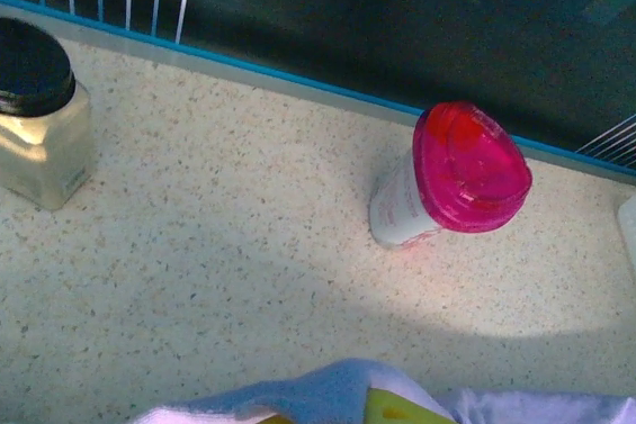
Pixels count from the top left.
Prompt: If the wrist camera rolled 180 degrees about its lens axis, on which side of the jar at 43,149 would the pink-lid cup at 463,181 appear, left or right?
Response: Left.

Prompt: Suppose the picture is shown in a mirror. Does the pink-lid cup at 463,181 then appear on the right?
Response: No.

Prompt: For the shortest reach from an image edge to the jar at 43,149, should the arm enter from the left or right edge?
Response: Left.

